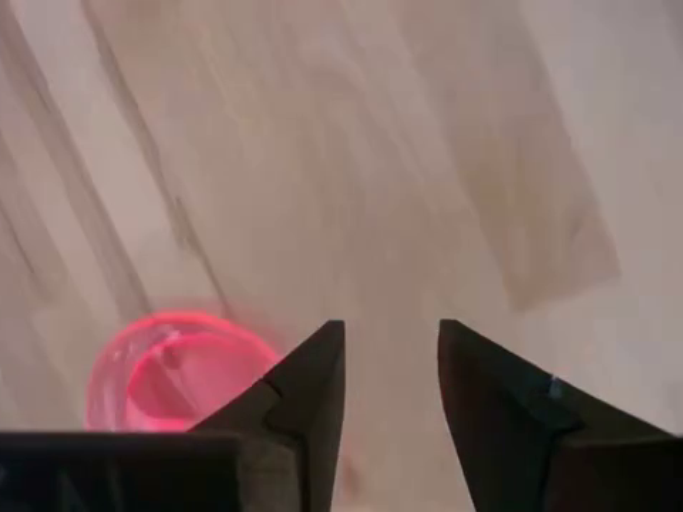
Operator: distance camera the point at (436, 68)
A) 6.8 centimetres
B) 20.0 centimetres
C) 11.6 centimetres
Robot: B
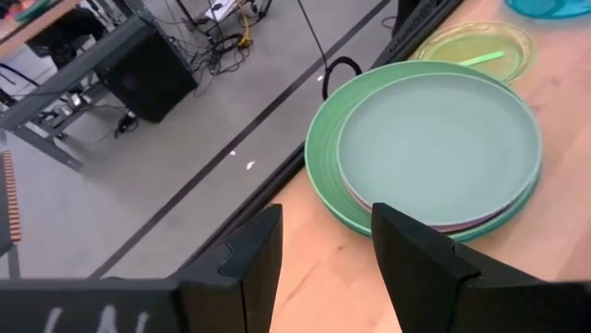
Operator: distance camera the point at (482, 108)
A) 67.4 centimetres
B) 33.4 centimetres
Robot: B
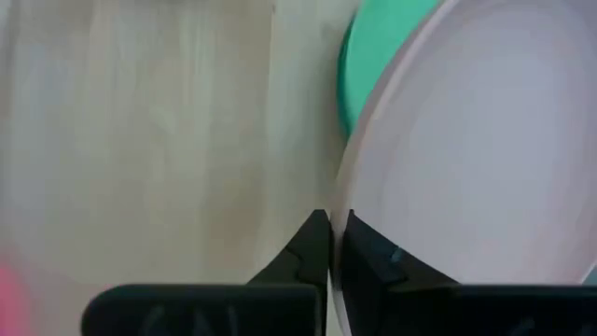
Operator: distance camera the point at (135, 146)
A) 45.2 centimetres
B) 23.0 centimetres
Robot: B
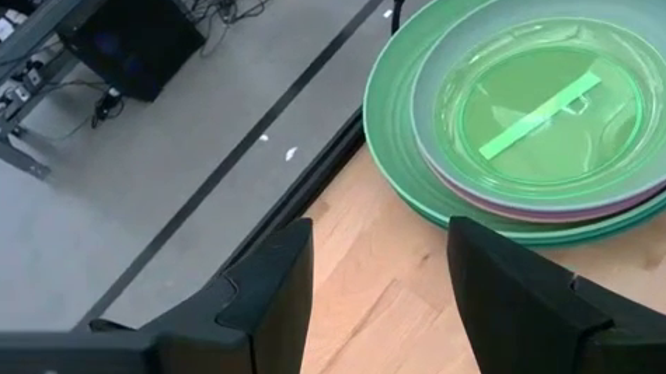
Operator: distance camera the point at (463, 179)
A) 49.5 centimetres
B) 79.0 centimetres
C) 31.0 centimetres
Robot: C
